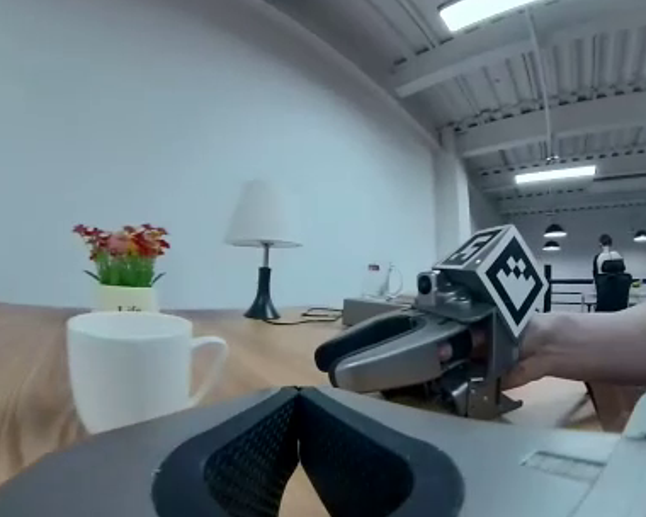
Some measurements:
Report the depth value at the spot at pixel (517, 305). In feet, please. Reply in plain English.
Roughly 0.6 ft from the viewpoint.
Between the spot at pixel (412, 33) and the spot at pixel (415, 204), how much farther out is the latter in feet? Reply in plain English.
2.5 ft more distance.
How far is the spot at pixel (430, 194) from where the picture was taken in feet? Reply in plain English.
Roughly 9.1 ft from the viewpoint.
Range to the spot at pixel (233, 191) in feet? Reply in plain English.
4.0 ft or so.
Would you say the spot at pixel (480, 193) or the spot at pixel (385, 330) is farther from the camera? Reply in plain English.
That would be the spot at pixel (480, 193).
